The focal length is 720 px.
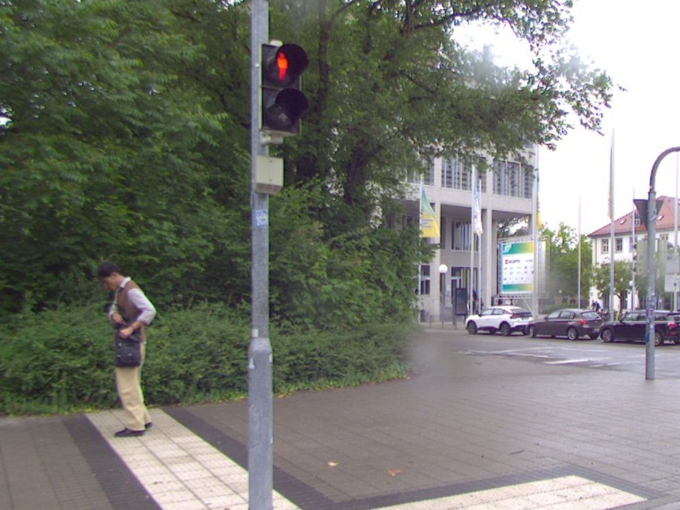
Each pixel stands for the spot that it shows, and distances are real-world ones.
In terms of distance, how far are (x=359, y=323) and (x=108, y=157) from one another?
19.2 feet

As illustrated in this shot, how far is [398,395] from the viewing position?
10880 millimetres

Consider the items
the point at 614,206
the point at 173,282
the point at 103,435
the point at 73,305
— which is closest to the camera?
the point at 103,435

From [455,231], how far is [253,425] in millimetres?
62892

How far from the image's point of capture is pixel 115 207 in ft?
34.4

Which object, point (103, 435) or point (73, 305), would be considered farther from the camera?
point (73, 305)

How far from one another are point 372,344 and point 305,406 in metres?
3.43

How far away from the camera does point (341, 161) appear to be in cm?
2181

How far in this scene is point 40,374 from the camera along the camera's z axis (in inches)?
376

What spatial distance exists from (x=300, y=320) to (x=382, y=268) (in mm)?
4929

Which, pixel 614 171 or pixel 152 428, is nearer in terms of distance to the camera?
pixel 152 428

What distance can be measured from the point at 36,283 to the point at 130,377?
3.50 metres

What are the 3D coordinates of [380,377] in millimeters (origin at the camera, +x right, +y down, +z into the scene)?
(765, 2185, 13106)

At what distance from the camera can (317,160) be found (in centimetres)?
2029

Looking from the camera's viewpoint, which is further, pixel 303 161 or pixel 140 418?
pixel 303 161

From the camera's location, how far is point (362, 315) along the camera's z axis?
581 inches

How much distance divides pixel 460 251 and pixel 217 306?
52299 millimetres

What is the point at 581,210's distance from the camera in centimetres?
5614

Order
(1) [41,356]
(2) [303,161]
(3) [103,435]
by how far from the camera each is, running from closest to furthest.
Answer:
(3) [103,435]
(1) [41,356]
(2) [303,161]

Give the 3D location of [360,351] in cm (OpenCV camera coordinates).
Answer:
(39, 166, 1282)

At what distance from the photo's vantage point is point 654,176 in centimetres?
1566

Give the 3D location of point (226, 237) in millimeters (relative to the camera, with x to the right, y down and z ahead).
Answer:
(-1932, -281, 13001)

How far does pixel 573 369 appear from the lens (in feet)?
56.0
